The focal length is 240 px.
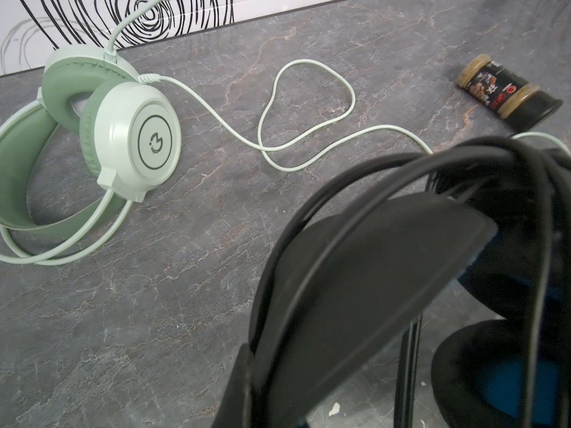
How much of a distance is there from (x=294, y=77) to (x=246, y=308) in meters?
0.310

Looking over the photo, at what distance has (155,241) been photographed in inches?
9.68

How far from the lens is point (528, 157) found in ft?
0.283

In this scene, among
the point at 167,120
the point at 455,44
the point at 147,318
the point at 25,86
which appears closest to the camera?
the point at 147,318

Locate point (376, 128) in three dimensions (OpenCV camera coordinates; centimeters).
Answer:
(11.6, -10.4, 32.7)

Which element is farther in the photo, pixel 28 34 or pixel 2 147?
pixel 28 34

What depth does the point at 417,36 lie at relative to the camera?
41.4 cm

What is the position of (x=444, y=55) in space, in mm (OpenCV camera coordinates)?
(240, -227, 397)

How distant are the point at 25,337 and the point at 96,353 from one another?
0.073 meters

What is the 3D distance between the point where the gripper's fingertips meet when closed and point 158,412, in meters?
0.171

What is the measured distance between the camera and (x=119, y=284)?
0.740ft

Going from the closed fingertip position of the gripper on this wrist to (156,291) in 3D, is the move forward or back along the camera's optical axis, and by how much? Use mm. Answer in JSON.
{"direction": "forward", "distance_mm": 133}

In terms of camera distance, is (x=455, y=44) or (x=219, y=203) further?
(x=455, y=44)

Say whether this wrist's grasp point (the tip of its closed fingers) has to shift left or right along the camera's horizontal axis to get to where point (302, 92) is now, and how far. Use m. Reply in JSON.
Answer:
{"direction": "right", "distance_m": 0.033}

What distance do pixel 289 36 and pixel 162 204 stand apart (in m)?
0.329

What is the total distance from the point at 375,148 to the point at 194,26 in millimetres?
383

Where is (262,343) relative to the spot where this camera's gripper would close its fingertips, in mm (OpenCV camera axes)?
(3, -12, -14)

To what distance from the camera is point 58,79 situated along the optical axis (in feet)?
0.699

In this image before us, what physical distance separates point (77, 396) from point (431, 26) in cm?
64.9

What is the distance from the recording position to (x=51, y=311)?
21.0cm

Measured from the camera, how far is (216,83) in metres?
0.347

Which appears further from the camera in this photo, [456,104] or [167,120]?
[456,104]

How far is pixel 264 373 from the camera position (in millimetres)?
71

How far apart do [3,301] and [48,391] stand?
4.04 inches

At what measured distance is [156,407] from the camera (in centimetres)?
19.0

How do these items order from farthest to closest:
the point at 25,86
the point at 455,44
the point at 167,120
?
the point at 455,44 → the point at 25,86 → the point at 167,120

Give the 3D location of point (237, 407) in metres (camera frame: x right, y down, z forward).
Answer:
(-0.014, 0.051, 0.065)
